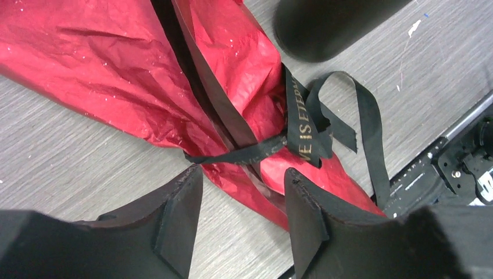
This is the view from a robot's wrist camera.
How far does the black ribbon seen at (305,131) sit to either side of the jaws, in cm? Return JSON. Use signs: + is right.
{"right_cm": 4.8}
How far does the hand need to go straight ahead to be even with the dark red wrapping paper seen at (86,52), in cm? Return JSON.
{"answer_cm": 12.1}
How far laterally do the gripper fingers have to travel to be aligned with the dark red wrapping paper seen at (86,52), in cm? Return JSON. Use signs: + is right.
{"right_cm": -14.0}
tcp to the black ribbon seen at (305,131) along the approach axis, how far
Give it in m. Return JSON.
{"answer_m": 0.048}
